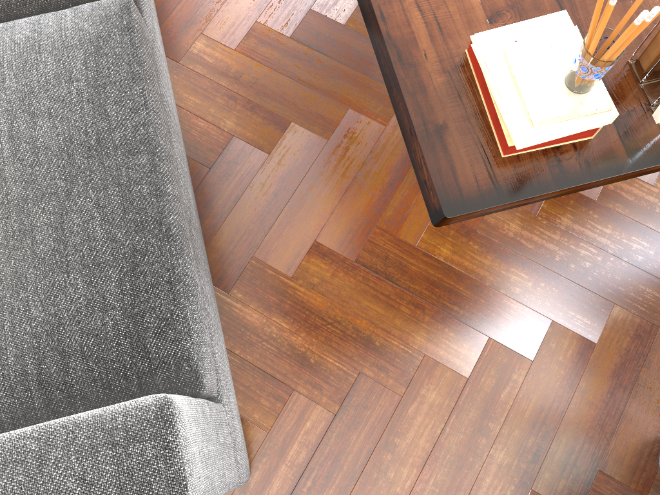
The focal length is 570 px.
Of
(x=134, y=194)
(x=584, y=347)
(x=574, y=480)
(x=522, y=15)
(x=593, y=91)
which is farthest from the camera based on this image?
(x=584, y=347)

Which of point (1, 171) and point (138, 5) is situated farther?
point (138, 5)

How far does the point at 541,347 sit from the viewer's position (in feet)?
5.27

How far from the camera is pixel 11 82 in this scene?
1.42 meters

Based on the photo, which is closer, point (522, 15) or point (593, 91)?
point (593, 91)

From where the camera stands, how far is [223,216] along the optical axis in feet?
5.69

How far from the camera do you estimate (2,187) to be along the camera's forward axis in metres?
1.34

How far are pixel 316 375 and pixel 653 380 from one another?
933 millimetres

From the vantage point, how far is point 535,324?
5.33 ft

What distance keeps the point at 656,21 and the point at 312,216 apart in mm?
995

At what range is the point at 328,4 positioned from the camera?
1.95 m

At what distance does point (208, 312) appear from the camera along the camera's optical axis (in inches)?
58.4

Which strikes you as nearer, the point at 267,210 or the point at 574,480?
the point at 574,480

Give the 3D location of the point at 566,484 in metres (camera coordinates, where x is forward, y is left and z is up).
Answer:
(1.50, -0.62, -0.59)

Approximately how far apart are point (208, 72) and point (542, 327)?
1.31m

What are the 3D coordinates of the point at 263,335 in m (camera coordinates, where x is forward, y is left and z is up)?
(1.62, 0.19, -0.21)

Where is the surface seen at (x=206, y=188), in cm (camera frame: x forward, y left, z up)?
(176, 38, 22)

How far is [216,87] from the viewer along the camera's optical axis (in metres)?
1.86

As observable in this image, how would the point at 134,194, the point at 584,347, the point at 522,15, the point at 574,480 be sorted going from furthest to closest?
the point at 584,347 → the point at 574,480 → the point at 134,194 → the point at 522,15

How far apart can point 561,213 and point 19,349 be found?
4.90 feet

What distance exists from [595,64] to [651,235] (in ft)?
3.52

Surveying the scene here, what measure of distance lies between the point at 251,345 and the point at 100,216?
0.55 metres

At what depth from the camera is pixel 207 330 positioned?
1.34 m
